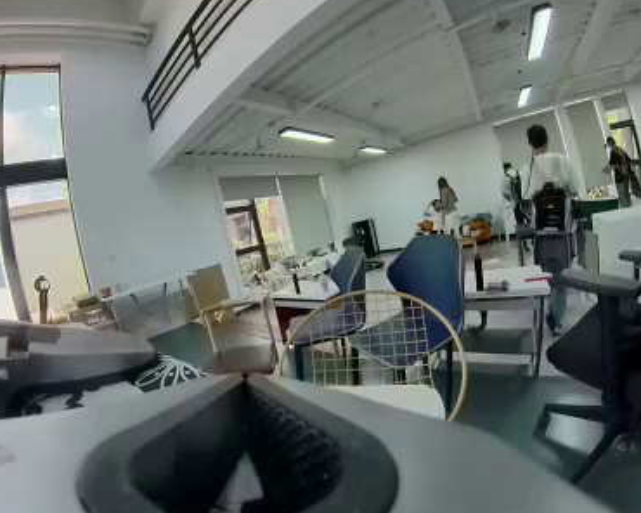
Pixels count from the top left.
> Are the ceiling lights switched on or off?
The ceiling lights are switched on.
> What is the distance between the camera and the surface at x=49, y=71 in m? Answer in JSON.
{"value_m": 1.87}
> Estimate, in the real 3D scene, the distance from the surface at x=340, y=331 to the surface at x=7, y=234. Answer in m. Answer in JSON.
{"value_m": 3.69}
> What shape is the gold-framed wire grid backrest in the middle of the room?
It is round.
> If you stretched a string from the surface at x=198, y=59 straight to the chair at x=378, y=333, how long would it be in m? Answer in JSON.
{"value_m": 2.83}
> Depth reading at the chair at x=378, y=333 in m? Answer in JSON.
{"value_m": 1.21}
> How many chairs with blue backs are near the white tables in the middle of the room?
Two chairs
